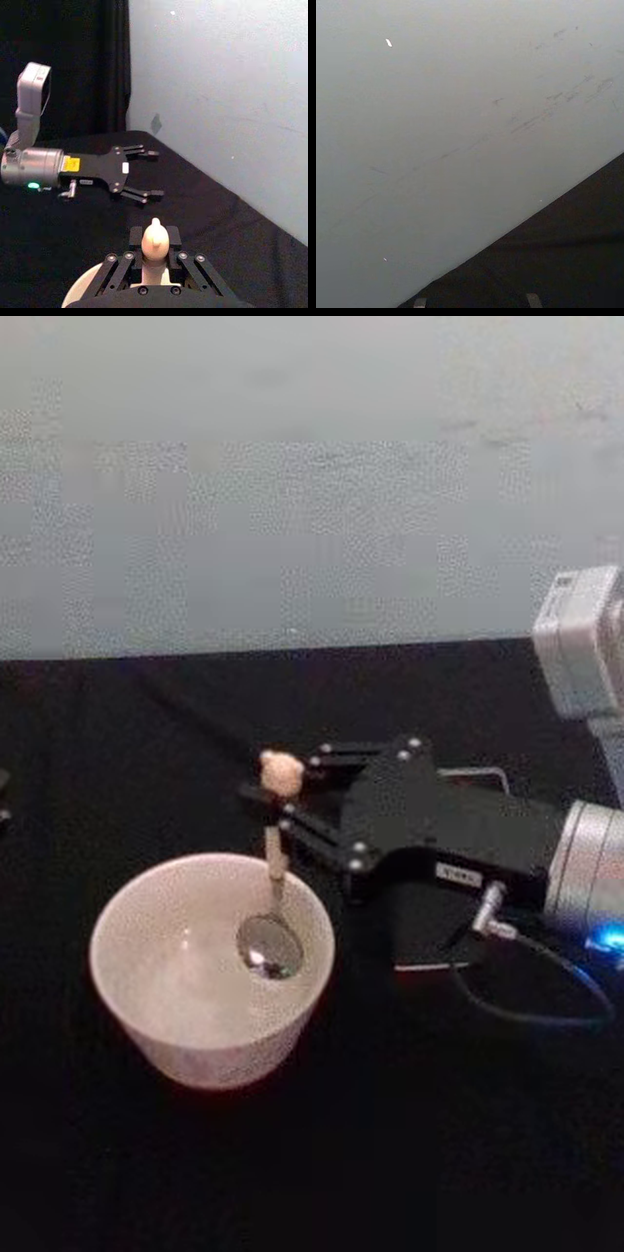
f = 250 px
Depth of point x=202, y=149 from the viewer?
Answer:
Roughly 25.5in.
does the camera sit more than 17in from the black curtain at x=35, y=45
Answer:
Yes.
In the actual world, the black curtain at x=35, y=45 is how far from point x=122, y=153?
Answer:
Roughly 23.9in.
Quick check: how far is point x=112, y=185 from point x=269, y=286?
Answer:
Roughly 10.3in.
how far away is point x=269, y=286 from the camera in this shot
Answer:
Roughly 14.1in.
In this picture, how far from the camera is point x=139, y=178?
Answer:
Roughly 23.8in.
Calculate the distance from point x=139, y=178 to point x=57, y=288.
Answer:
Roughly 12.6in.
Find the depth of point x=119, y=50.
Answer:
Roughly 34.6in.
